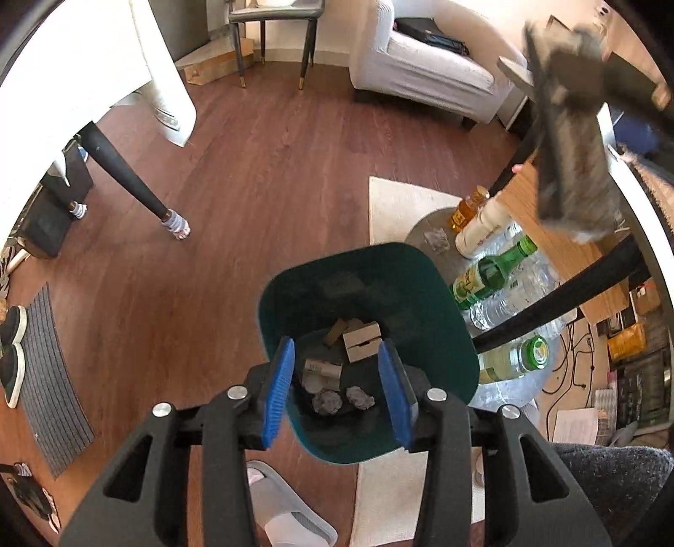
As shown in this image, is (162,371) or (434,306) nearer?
(434,306)

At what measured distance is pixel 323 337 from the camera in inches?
20.49

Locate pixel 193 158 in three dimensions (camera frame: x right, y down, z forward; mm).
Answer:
(-485, -411, 723)

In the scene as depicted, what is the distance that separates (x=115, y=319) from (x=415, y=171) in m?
1.015

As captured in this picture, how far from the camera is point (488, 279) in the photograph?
36.5cm

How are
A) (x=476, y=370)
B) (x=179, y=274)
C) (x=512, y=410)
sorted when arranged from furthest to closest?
(x=179, y=274) > (x=476, y=370) > (x=512, y=410)

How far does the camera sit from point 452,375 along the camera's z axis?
0.986 feet

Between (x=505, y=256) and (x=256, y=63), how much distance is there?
5.588 feet

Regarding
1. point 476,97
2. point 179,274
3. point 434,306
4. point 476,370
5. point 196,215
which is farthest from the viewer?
point 476,97

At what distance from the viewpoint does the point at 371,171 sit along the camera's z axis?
772 millimetres

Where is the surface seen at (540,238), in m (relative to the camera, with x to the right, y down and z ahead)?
(0.273, -0.054, 0.262)

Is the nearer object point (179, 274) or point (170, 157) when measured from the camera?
point (179, 274)

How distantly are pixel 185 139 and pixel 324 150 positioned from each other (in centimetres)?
53.0

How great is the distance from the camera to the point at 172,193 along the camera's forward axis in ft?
2.146

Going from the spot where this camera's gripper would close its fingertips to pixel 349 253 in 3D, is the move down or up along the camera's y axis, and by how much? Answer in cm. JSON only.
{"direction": "up", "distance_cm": 6.4}

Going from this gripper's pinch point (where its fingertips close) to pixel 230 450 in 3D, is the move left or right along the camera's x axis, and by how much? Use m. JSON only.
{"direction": "left", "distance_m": 0.026}

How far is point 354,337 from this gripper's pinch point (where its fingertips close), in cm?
37.5

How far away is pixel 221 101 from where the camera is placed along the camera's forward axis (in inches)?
35.44

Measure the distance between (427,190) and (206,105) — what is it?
3.381ft

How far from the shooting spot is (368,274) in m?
0.375

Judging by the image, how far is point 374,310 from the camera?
486mm

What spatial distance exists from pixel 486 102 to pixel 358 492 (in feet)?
4.662

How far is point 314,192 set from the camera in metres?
0.703

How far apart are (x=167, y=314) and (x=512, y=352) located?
0.686 metres

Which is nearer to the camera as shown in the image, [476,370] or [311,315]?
[476,370]

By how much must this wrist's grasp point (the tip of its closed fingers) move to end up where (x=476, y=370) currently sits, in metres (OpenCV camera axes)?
(0.163, 0.072, 0.124)

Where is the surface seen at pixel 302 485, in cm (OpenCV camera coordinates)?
(-6.7, 42.3, 40.2)
